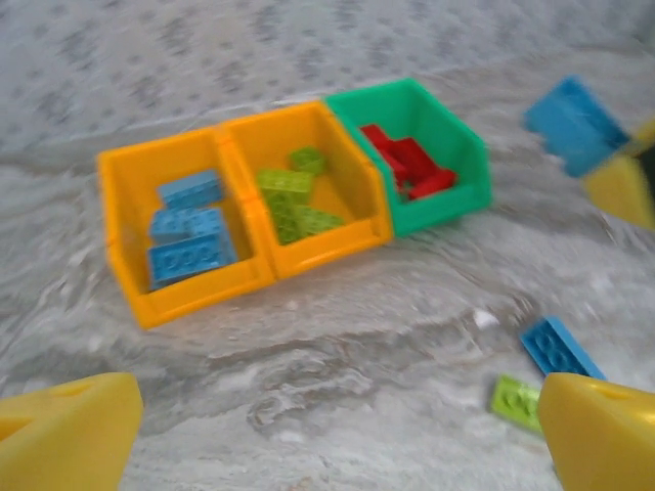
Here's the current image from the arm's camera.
Question: how far is the bins @ <328, 249> away from the gripper tips
Tell me briefly.
Answer: 28.2 centimetres away.

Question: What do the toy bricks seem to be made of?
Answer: Plastic

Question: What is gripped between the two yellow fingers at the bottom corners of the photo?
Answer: Nothing is gripped between those two fingers.

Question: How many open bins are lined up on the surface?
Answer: Three bins

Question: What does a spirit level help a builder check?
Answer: It helps check whether a surface is perfectly horizontal or vertical.

